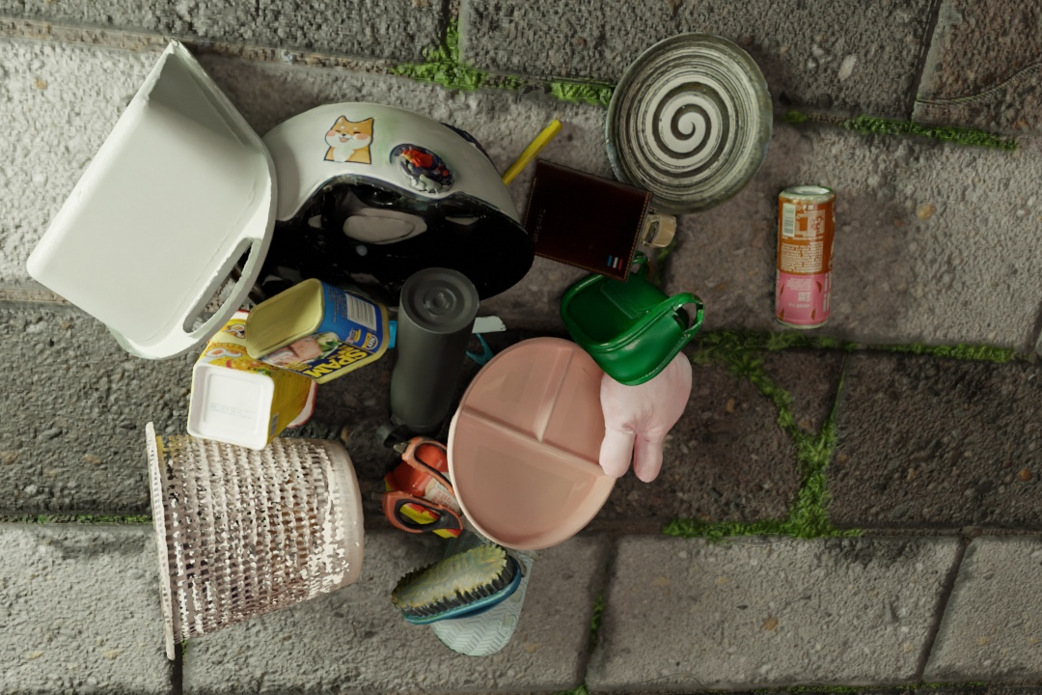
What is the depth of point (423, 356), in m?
0.812
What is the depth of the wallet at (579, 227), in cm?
89.7
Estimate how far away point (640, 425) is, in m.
0.947
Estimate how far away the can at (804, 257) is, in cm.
95.7
